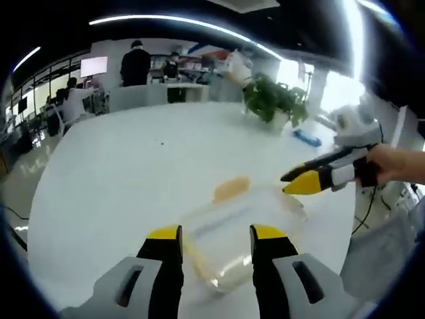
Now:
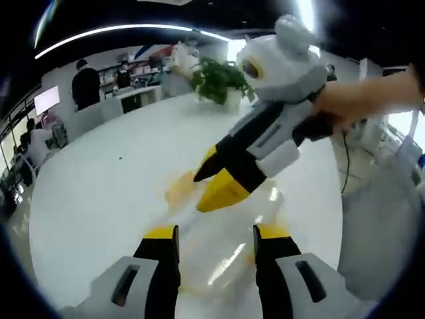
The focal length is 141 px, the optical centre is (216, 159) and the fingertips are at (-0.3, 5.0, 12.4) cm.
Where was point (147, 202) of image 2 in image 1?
[180, 195]
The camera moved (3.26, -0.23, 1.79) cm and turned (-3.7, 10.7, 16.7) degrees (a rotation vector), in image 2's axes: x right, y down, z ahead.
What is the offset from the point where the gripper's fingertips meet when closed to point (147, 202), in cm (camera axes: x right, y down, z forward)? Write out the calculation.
Match in image 1: (180, 195)
Lens distortion: too large to triangulate
Depth by eye ≈ 25.5 cm
Right of the camera ≈ -14.1 cm
Down from the camera ≈ 8.7 cm
Offset = (right, down, depth) - fingertips = (-14.1, 8.7, 25.5) - (-0.3, 5.0, 12.4) = (-13.8, 3.7, 13.1) cm
Between the fingers? no
